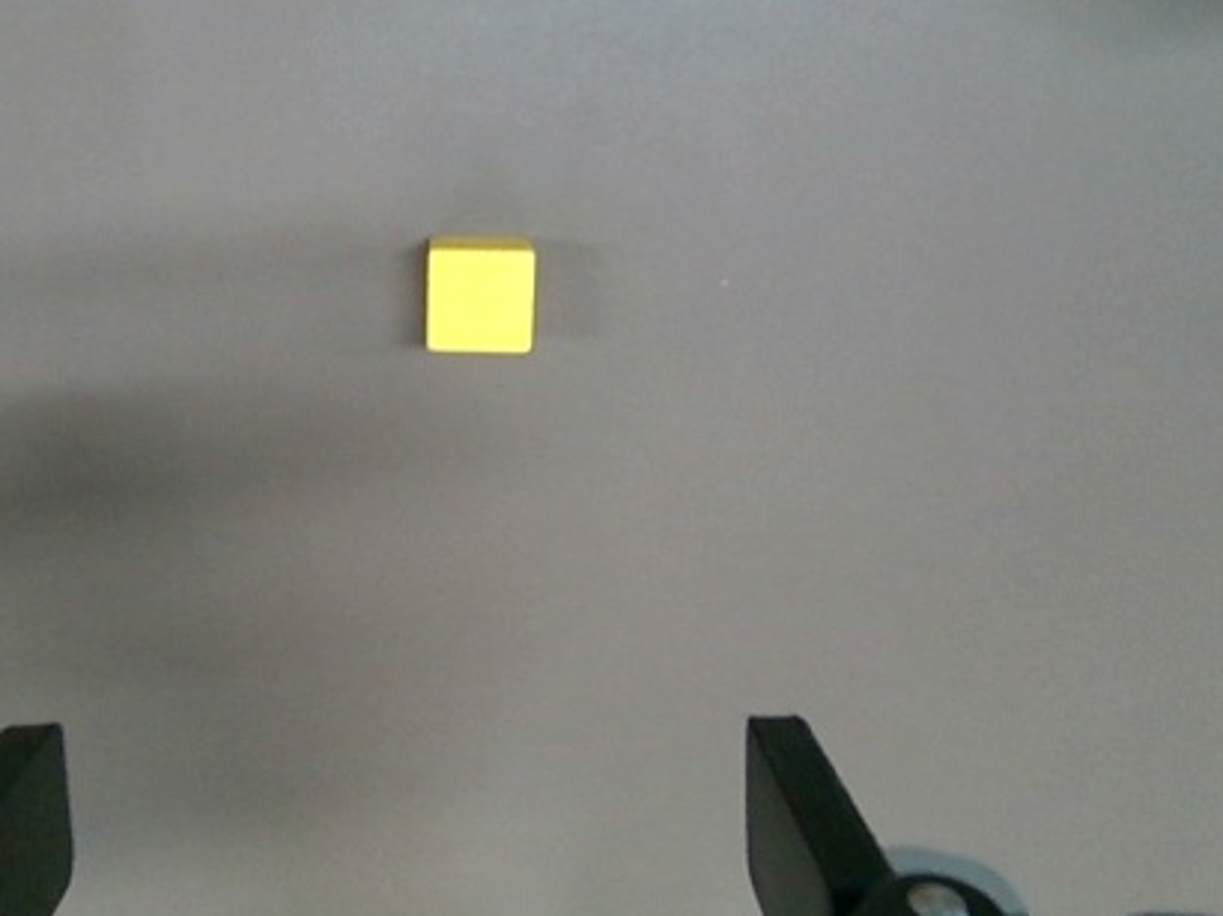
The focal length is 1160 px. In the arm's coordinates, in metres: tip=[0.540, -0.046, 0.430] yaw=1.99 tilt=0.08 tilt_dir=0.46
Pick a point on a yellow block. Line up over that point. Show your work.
Yellow block: at (481, 278)
Where the gripper would land: (450, 291)
Error right in the image ≈ 0.015 m
Error up in the image ≈ 0.006 m
Image right, in the arm's axes = (cos(yaw), sin(yaw)) = (cos(1.99), sin(1.99)) = (-0.407, 0.913)
Image up, in the arm's axes = (-sin(yaw), cos(yaw)) = (-0.913, -0.407)
Move = error right · image right + error up · image up = 0.015 · (-0.407, 0.913) + 0.006 · (-0.913, -0.407) = (-0.012, 0.011) m
New position = tip + move = (0.540, -0.046) + (-0.012, 0.011) = (0.528, -0.035) m
Length of the move = √((-0.012)² + 0.011²) = 0.016 m
Lined up before moving (within 0.02 m)? 0.016 < 0.02, so yes
